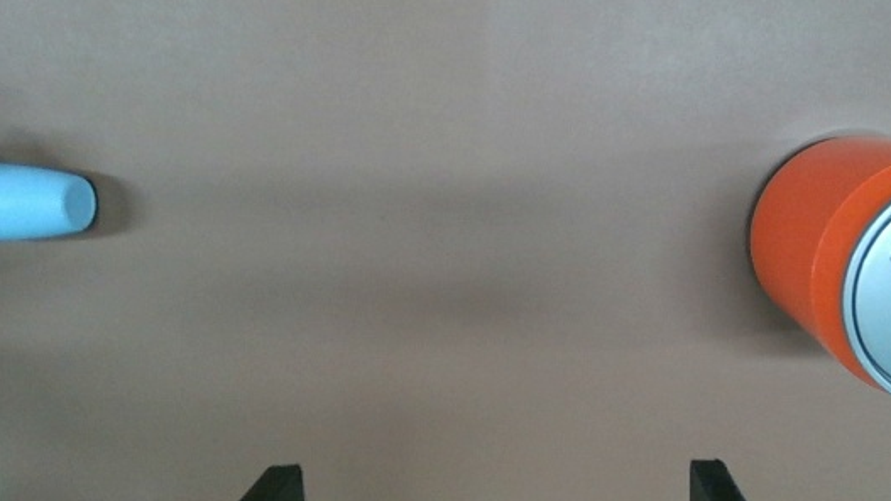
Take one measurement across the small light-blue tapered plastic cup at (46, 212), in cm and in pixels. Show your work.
Physical size ≈ 6.1 cm
Edges: (46, 170), (46, 236)
Size in the image = 236 - 170 = 66 px
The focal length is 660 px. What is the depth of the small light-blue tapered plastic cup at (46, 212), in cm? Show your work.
Distance from the camera = focal length · physical size / size in the image = 660 · 6.1 / 66 = 61.0 cm
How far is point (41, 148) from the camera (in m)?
0.645
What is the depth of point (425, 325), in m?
0.661
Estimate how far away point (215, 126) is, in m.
0.631
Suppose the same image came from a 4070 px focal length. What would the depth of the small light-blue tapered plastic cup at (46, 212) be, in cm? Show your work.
Distance from the camera = focal length · physical size / size in the image = 4070 · 6.1 / 66 = 376.2 cm
